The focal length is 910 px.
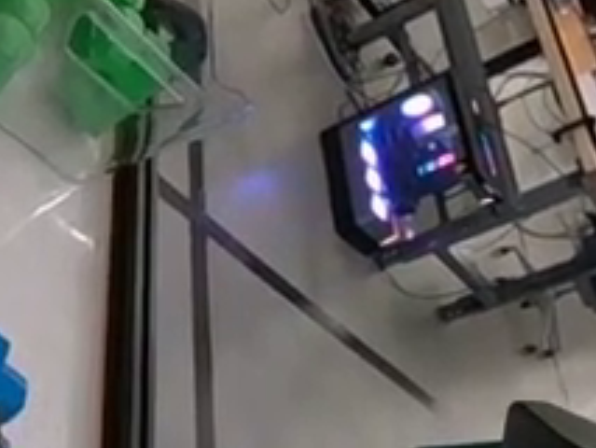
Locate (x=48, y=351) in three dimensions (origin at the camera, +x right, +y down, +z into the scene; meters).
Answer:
(-0.125, 0.063, 0.441)

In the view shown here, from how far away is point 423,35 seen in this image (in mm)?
3809

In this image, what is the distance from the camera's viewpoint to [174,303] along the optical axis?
2166 millimetres

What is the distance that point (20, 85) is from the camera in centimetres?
49.7

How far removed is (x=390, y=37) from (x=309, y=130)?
60.0cm

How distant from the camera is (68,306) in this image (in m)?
0.469

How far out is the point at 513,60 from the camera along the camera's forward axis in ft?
11.548

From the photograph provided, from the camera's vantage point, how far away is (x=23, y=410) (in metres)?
0.373

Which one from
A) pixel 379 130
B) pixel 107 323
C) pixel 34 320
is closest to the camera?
pixel 34 320

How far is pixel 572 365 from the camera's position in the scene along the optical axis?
5.003 m

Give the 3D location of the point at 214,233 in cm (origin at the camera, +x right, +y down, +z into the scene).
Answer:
(-23.5, 2.7, 248.1)

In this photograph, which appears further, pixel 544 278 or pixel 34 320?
pixel 544 278

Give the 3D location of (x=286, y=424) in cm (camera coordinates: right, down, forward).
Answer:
(-3.5, 53.5, 242.3)

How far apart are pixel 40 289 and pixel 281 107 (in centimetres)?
285.1

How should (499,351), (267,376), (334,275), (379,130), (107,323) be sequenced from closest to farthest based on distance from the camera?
(107,323)
(267,376)
(334,275)
(379,130)
(499,351)

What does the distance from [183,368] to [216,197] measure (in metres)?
0.633

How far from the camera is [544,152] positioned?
3455 millimetres

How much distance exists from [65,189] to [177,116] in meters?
0.085

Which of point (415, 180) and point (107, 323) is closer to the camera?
point (107, 323)

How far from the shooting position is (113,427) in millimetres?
457

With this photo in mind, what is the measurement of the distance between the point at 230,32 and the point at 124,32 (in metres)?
2.771

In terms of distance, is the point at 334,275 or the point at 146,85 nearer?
the point at 146,85

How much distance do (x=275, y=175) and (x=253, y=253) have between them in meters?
0.435
